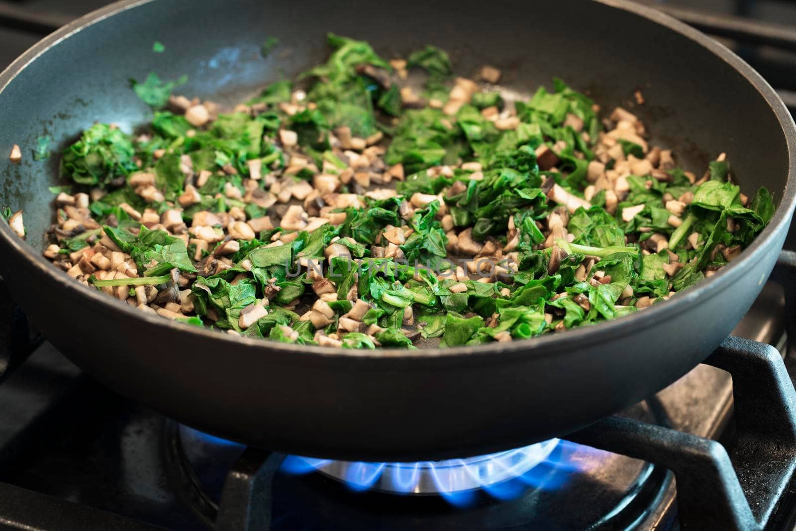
Q: Looking at this photo, what's the depth of the blue flame at (455, 473) in cm?
A: 38.6 centimetres, roughly.
Q: How far is the spinach stem at (134, 281) from where the picture was taken in cm?
A: 40.1 centimetres or so.
Q: From where the camera stands, is the point at (222, 20) or the point at (73, 299) closer?
A: Closer: the point at (73, 299)
Q: How far does the point at (141, 356) lie from the point of view of this shot in cm?
A: It's roughly 32.8 centimetres from the lens.
Q: Say how far the blue flame at (455, 473) is from the spinach stem at (134, 281). Answer in cm.
A: Around 12.3 centimetres, point to point.
Q: depth from camera for the point at (587, 14)
Answer in cm.
A: Around 49.0 centimetres.
